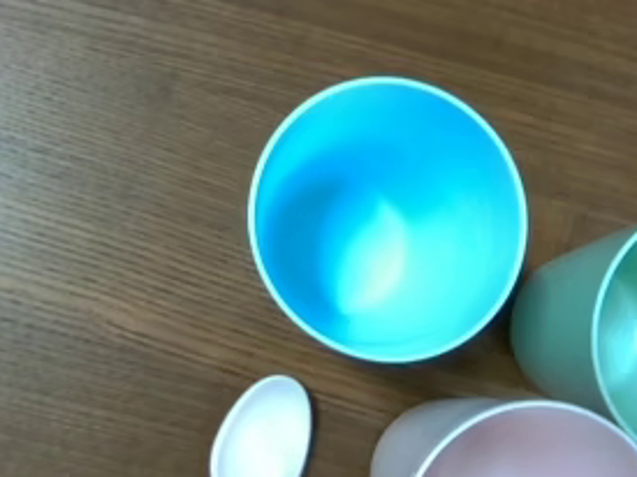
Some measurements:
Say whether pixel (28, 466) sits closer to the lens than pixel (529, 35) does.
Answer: yep
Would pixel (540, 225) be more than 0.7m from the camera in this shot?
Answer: nope
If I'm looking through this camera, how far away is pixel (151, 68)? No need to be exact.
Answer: 0.28m
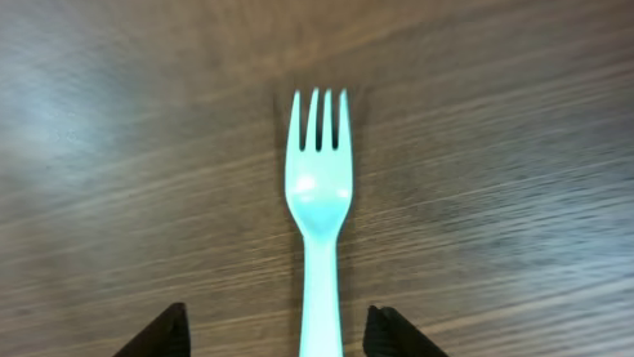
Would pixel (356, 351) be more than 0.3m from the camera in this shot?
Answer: nope
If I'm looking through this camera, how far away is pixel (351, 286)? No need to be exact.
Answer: 0.18m
